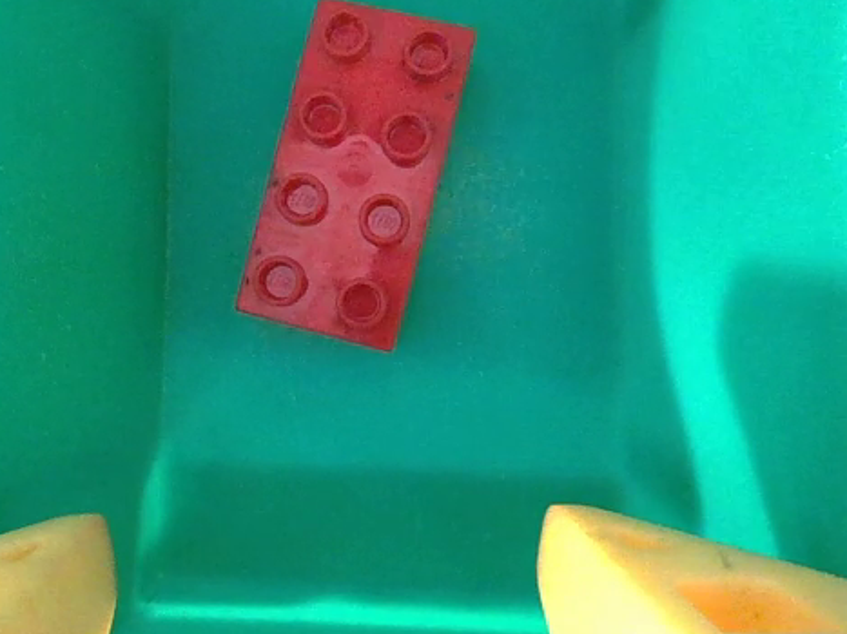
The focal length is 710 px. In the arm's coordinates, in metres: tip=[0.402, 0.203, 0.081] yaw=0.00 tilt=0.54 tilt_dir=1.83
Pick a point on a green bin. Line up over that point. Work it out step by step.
Green bin: pixel (11, 205)
Spot straight below the gripper: (368, 466)
Gap right in the picture ~ -0.040 m
Gap up in the picture ~ 0.045 m
Picture right, in the arm's axes = (cos(yaw), sin(yaw)) = (cos(0.00), sin(0.00)) = (1.000, 0.000)
Picture up, in the arm's axes = (-sin(yaw), cos(yaw)) = (0.000, 1.000)
Move = gap right * picture right + gap up * picture up = -0.040 * (1.000, 0.000) + 0.045 * (0.000, 1.000) = (-0.040, 0.045) m
Target = tip + move = (0.402, 0.203) + (-0.040, 0.045) = (0.362, 0.248) m
Length of the move = sqrt((-0.040)**2 + 0.045**2) = 0.060 m
Lined up to begin with (within 0.02 m)? 0.060 >= 0.02, so no
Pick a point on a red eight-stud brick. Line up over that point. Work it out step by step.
Red eight-stud brick: pixel (358, 172)
Spot straight below the gripper: (368, 466)
Gap right in the picture ~ 0.002 m
Gap up in the picture ~ 0.057 m
Picture right, in the arm's axes = (cos(yaw), sin(yaw)) = (cos(0.00), sin(0.00)) = (1.000, 0.000)
Picture up, in the arm's axes = (-sin(yaw), cos(yaw)) = (0.000, 1.000)
Move = gap right * picture right + gap up * picture up = 0.002 * (1.000, 0.000) + 0.057 * (0.000, 1.000) = (0.002, 0.057) m
Target = tip + move = (0.402, 0.203) + (0.002, 0.057) = (0.404, 0.260) m
Length of the move = sqrt(0.002**2 + 0.057**2) = 0.057 m
Lined up to begin with (within 0.02 m)? 0.057 >= 0.02, so no
